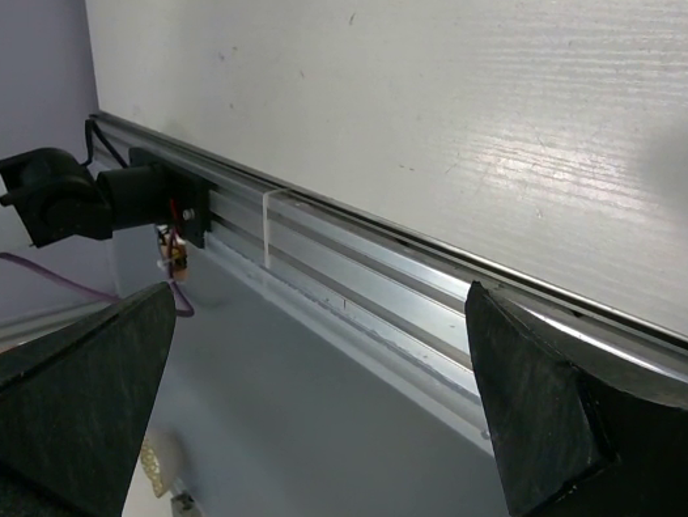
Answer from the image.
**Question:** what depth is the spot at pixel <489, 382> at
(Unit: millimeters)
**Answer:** 129 millimeters

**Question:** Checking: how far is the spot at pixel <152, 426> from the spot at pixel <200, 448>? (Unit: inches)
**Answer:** 8.8 inches

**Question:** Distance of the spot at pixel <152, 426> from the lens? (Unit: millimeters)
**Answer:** 847 millimeters

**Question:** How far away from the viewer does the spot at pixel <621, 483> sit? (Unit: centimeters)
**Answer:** 7.0 centimeters

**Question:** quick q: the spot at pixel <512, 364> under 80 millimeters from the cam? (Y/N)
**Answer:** N

